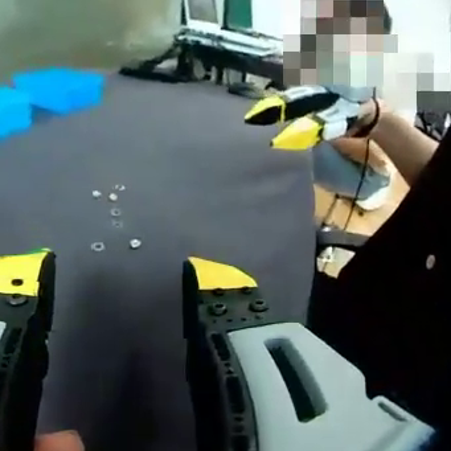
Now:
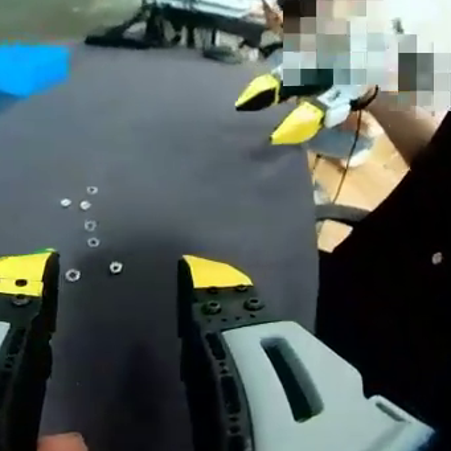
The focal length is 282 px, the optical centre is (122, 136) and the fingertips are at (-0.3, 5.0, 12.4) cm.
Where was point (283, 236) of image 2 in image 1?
[284, 247]
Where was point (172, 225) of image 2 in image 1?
[185, 231]
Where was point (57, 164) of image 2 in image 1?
[89, 168]
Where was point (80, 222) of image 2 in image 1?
[107, 210]
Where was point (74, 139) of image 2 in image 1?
[105, 150]
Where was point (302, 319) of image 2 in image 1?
[303, 324]
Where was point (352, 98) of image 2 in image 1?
[349, 115]
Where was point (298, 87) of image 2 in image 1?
[302, 106]
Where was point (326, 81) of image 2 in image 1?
[330, 102]
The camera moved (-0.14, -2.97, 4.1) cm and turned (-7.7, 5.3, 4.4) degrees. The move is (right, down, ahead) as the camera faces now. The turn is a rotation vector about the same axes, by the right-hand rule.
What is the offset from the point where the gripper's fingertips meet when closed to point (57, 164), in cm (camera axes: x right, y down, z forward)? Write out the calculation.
Same point in image 1: (89, 168)
Lens distortion: small
Corrected for the turn = (89, 168) rotated by (7.7, -5.3, -4.4) degrees = (64, 134)
Parallax in y = 134 - 164 = -30 px
Pixels from centre = 134 - 136 = -2 px
Depth = (focal length * move down - pixels from centre * move ahead) / parallax = (282 * (-2.97) - (-2) * 4.1) / (-30) = (-837.54 - (-8.2)) / (-30) = -829.34 / (-30) = 27.6 cm
Right of the camera = (x - centre x) * depth / focal length = (57 - 122) * 27.6 / 282 = -6.4 cm
Down from the camera = (y - centre y) * depth / focal length = (164 - 136) * 27.6 / 282 = 2.7 cm
Offset = (right, down, depth) - fingertips = (-6.4, 2.7, 27.6) - (-0.3, 5.0, 12.4) = (-6.1, -2.3, 15.2) cm
Between the fingers? no
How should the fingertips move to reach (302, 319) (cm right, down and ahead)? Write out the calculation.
Same point in image 1: (303, 324)
Lens distortion: too large to triangulate
Depth by eye ≈ 13.1 cm
Right of the camera ≈ 12.2 cm
Down from the camera ≈ 12.4 cm
Offset = (right, down, depth) - fingertips = (12.2, 12.4, 13.1) - (-0.3, 5.0, 12.4) = (12.5, 7.4, 0.7) cm
Between the fingers? no
